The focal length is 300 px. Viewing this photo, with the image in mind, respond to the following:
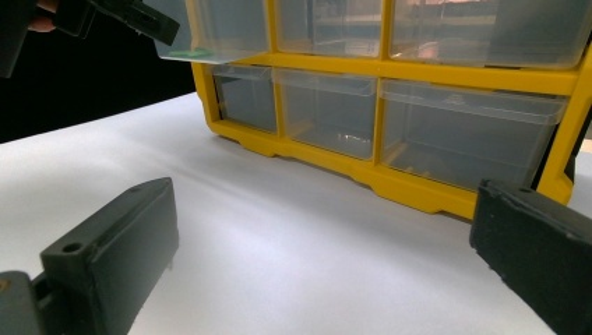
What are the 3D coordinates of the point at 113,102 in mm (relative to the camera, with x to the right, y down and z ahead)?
(-402, -143, 668)

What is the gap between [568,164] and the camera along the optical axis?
19.3 centimetres

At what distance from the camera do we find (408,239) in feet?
0.75

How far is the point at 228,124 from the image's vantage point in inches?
16.00

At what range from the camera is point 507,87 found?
184 millimetres

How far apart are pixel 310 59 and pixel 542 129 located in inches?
7.19

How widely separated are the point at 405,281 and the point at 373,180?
10.2cm

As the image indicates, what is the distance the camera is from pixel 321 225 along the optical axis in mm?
249

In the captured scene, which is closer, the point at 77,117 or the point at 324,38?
the point at 324,38

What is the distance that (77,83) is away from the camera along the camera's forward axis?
619 millimetres

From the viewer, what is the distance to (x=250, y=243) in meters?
0.23

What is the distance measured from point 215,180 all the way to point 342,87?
0.16 metres

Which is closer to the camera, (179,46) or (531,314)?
(531,314)

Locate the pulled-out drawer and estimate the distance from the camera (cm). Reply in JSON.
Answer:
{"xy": [210, 28], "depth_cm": 27.3}

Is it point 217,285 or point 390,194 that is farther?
point 390,194

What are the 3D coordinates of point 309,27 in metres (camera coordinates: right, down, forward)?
(0.012, -0.126, 0.273)

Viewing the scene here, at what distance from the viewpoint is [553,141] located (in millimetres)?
185

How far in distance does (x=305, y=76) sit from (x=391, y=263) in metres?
0.18
